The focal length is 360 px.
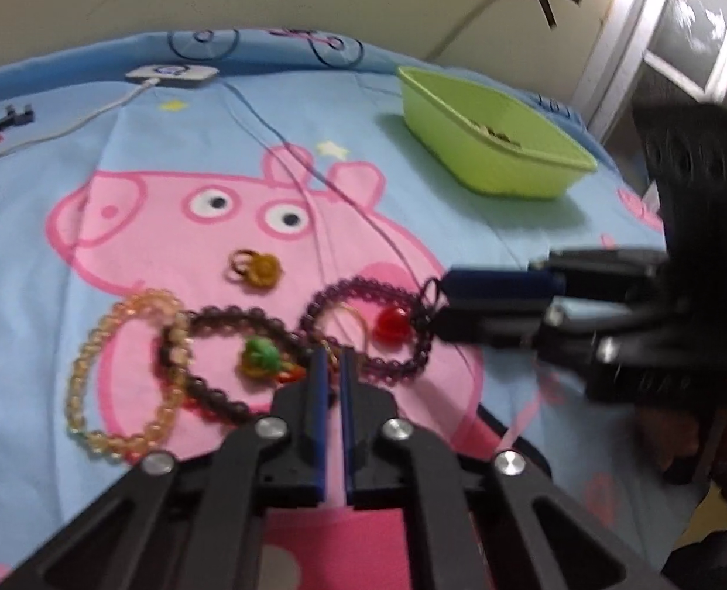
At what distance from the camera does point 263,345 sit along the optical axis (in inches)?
5.19

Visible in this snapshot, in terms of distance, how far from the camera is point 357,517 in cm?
11.2

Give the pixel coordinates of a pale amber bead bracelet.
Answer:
(123, 373)

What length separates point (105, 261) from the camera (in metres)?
0.143

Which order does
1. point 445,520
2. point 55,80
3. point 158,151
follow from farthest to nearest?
point 55,80 → point 158,151 → point 445,520

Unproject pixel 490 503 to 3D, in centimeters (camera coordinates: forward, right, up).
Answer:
(6.6, 2.8, -4.5)

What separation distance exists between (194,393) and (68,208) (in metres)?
0.143

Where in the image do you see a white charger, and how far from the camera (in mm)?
[171,75], 274 mm

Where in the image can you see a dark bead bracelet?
[220, 355]

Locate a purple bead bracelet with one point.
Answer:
(366, 326)

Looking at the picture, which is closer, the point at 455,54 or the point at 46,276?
the point at 46,276

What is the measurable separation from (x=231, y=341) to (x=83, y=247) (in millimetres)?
98

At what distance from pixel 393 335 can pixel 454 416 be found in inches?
1.79

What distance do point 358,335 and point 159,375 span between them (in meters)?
0.087

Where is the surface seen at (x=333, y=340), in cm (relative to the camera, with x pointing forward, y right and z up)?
(15.4, -1.3, -2.0)

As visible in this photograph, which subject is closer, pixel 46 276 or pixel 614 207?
pixel 46 276

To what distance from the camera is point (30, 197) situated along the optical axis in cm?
14.8

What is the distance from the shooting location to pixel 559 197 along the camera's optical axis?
0.325 m

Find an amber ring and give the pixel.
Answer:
[258,268]

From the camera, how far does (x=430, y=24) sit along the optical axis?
0.393 m

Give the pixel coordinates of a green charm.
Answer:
[259,355]

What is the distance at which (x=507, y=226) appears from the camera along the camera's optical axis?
9.98 inches

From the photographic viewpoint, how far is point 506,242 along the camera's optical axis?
0.783 ft
